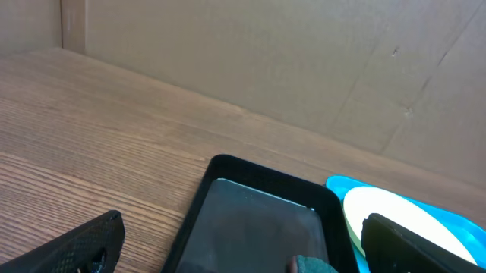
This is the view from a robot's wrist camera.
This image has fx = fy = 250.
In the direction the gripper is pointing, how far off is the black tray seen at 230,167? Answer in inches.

around 9.1 in

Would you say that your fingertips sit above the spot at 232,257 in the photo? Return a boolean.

true

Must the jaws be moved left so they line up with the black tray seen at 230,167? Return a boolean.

true

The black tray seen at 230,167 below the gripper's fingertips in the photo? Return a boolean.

false

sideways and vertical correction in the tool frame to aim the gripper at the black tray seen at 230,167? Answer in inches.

left by 0.8 in, then down by 5.0 in

